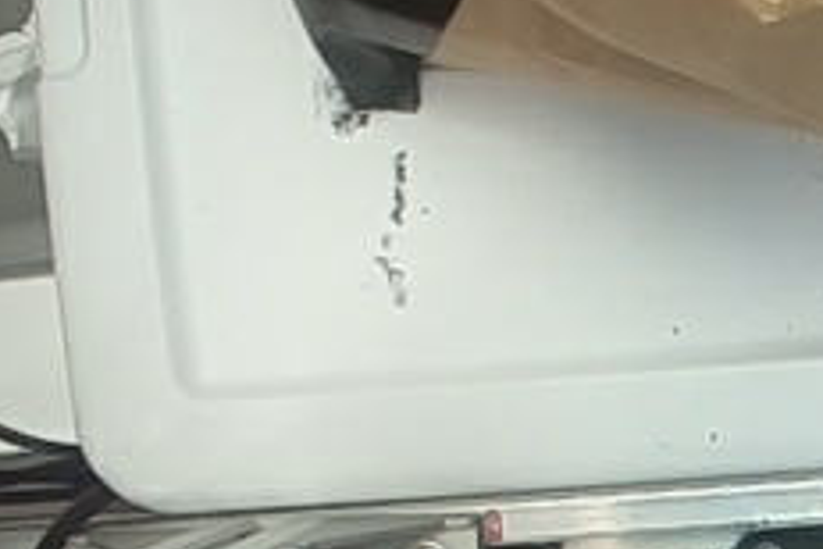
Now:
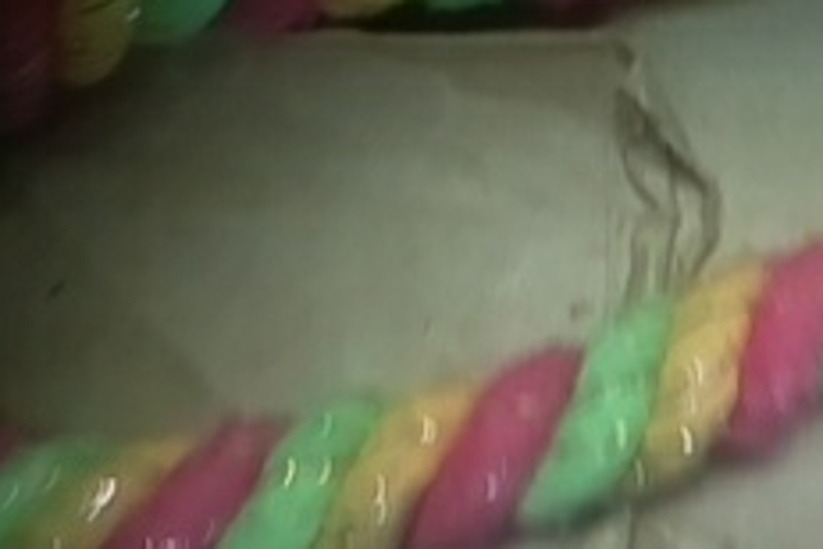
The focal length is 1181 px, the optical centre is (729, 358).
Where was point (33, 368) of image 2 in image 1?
out of view
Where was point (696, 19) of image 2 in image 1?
out of view
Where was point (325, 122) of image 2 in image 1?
out of view
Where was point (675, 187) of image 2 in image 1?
out of view
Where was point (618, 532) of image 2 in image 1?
out of view
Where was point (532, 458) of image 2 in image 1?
out of view
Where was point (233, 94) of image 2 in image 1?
out of view
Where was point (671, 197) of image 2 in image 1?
out of view
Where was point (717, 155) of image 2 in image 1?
out of view
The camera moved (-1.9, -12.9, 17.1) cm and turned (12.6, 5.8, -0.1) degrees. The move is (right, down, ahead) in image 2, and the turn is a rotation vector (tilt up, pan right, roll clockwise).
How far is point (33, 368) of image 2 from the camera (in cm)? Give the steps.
Match in image 1: out of view, so can't triangulate
Depth by eye ~ 13.3 cm
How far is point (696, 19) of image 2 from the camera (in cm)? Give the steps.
Match in image 1: out of view, so can't triangulate
Depth by eye ~ 13.7 cm
